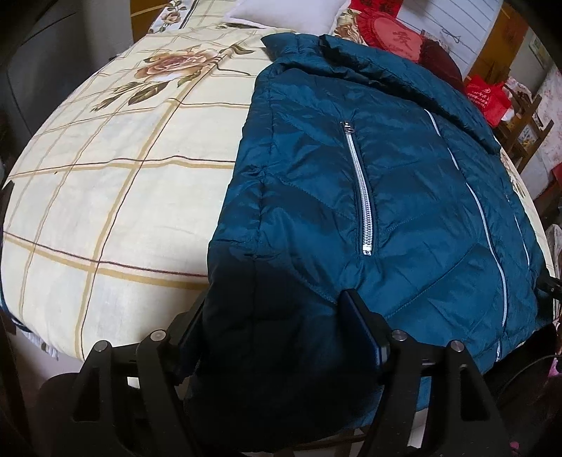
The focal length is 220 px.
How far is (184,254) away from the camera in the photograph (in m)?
0.13

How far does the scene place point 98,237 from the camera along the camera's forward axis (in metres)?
0.12

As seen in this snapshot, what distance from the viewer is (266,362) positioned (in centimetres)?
8.2

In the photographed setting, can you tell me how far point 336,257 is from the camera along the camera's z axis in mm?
117

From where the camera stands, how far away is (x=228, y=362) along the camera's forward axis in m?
0.08

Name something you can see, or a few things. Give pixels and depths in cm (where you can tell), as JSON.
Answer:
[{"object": "bed", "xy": [105, 197], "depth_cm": 13.4}, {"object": "jacket", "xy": [351, 197], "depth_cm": 13.9}, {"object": "red heart cushion", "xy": [393, 35]}]

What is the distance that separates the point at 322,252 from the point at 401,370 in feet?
0.25

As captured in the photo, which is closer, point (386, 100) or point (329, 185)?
point (329, 185)

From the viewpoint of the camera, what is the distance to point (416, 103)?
25.5 centimetres

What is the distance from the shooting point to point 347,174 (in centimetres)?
14.8

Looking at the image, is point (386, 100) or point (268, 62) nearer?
point (386, 100)

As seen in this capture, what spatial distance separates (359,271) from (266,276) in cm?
5.3

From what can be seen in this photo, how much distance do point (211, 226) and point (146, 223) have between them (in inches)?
1.96

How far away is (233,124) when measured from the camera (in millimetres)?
188

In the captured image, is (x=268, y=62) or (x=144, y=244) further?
(x=268, y=62)

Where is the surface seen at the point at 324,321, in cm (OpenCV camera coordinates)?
(2.1, 4.1, 9.7)

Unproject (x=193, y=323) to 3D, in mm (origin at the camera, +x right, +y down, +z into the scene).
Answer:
(-37, 37, 80)

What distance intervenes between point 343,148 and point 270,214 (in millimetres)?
97
